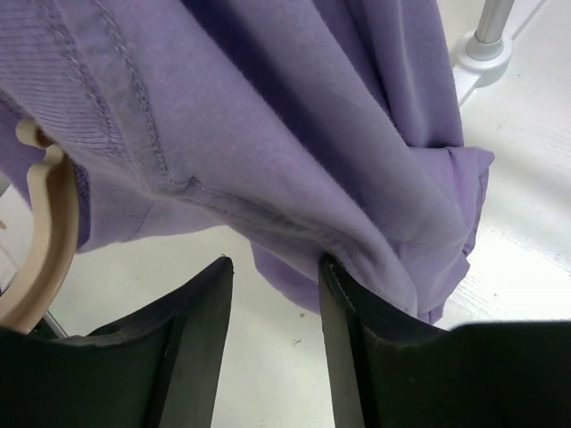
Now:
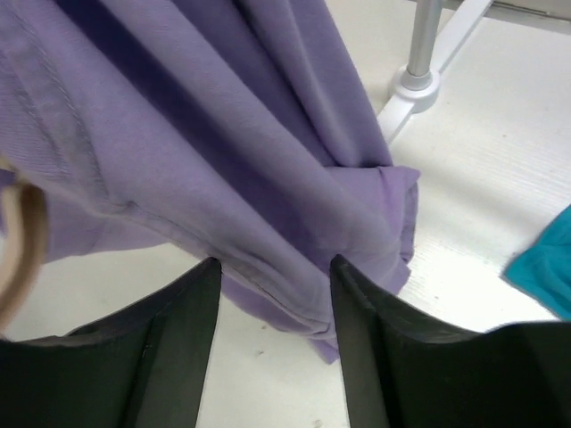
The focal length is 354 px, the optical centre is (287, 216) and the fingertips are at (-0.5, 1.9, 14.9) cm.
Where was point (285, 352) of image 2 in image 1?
[319, 341]
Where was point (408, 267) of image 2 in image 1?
[467, 261]
